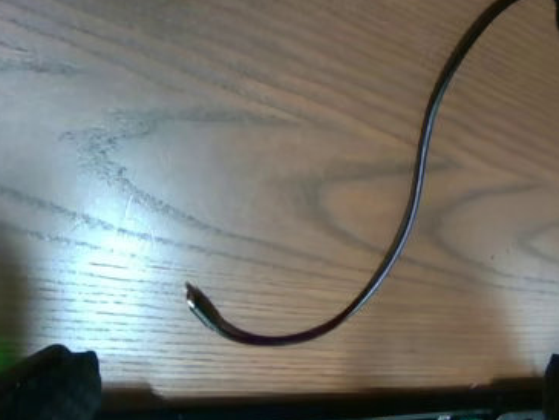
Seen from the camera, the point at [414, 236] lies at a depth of 0.327 metres.
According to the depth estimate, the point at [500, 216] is 0.344 metres from the camera.
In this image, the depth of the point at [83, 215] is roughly 0.251 metres.
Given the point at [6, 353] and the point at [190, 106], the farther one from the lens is the point at [6, 353].
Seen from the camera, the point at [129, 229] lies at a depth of 0.262 metres.
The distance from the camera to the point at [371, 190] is 0.297 metres.
